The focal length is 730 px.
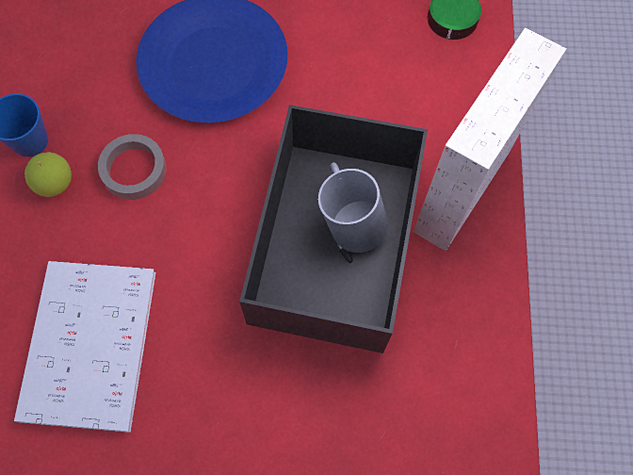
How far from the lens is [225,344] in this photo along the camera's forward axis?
1.04 meters

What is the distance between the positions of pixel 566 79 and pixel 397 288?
1.49 meters

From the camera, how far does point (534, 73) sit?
0.89 m

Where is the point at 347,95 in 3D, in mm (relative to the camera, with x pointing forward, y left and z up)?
(1190, -50, 231)

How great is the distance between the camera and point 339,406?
1010 millimetres

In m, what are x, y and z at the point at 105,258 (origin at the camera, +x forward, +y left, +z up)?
(1.083, 0.319, -0.032)

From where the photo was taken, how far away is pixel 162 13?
1.22 metres

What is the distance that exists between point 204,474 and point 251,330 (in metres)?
0.21

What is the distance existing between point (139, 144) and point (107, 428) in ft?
1.43

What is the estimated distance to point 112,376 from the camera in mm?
1004

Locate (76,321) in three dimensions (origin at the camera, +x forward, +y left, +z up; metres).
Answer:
(1.031, 0.345, -0.121)

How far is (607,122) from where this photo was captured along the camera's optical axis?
2132mm

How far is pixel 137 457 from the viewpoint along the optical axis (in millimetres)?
981

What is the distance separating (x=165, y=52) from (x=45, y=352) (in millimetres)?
527

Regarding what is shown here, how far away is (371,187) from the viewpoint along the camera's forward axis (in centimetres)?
103.2

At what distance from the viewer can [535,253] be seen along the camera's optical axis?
1985 millimetres

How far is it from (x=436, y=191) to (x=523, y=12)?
5.033 ft

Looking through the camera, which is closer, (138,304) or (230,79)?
(138,304)

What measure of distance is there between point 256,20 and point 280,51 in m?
0.08
